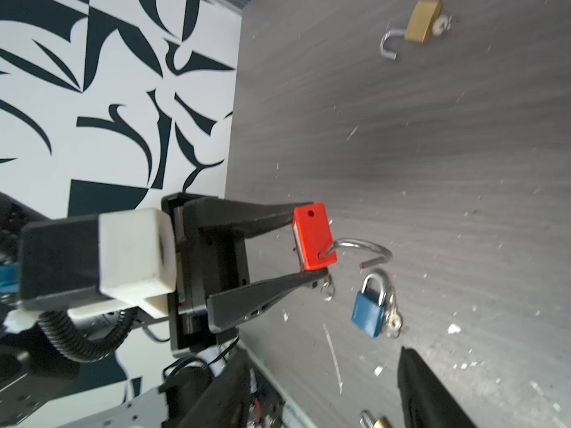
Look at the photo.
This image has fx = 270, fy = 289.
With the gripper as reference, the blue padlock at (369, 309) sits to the right.
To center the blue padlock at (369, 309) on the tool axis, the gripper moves 5.1 cm right and 14.7 cm down.
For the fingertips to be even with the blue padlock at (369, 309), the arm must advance 16.3 cm.
